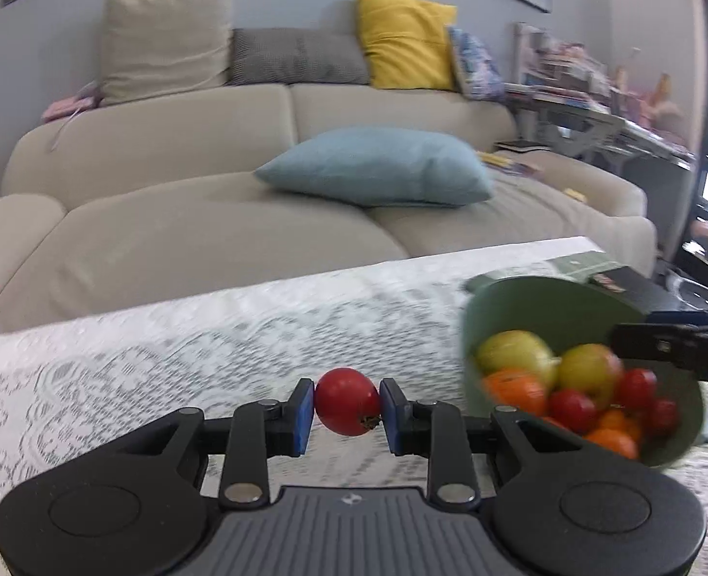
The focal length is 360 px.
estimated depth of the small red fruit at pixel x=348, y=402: 14 cm.
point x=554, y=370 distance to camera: 23 cm.
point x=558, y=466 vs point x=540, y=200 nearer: Point x=558, y=466.
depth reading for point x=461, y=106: 125 cm.
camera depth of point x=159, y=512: 5 cm.
